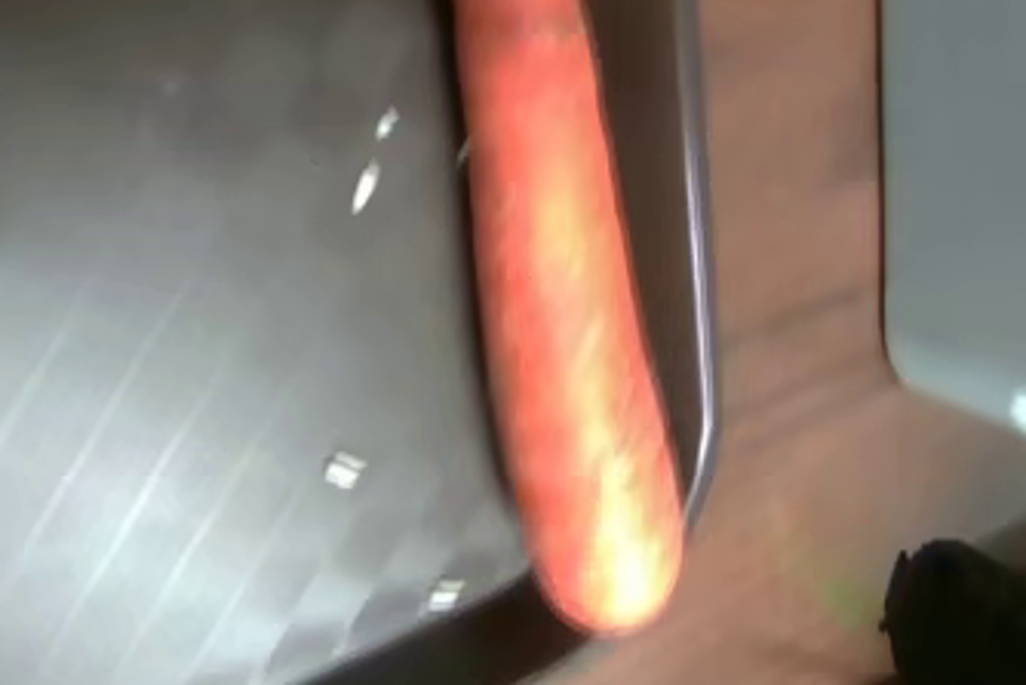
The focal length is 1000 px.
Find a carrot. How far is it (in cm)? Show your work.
Pixel: (579, 410)
Opposite edges: (476, 251), (620, 222)
Size in the image = sqrt((620 - 476)**2 + (251 - 222)**2) = 147 px
Physical size ~ 2.4 cm
Distance = focal length * physical size / size in the image = 1000 * 2.4 / 147 = 16.3 cm
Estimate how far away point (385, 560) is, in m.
0.185
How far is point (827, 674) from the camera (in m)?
0.262
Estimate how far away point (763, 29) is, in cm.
19.4
